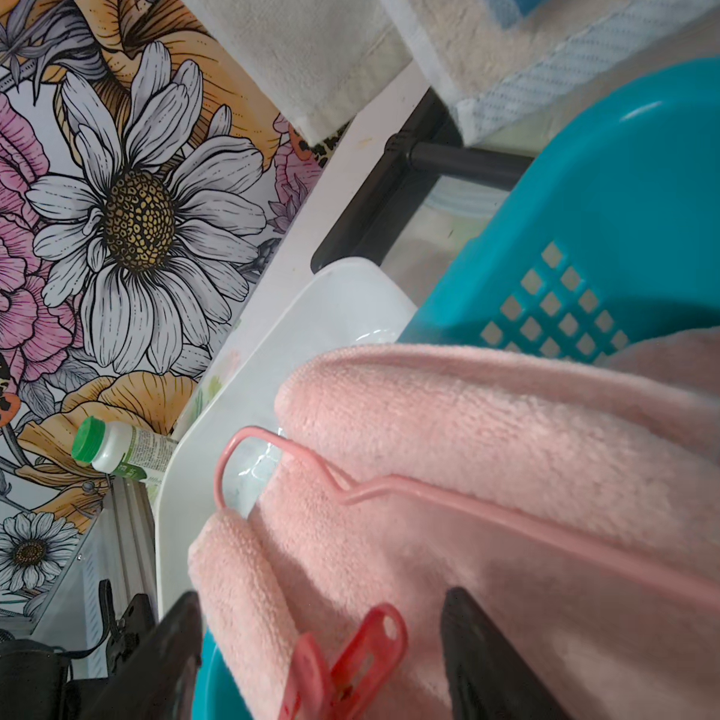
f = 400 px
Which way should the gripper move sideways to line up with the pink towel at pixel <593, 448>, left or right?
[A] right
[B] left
A

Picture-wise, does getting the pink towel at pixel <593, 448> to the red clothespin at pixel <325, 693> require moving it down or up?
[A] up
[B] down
B

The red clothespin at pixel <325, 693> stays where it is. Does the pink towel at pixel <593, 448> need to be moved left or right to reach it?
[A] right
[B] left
B

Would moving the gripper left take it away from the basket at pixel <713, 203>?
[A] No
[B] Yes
B

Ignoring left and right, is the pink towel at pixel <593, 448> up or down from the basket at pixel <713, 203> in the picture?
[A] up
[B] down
B

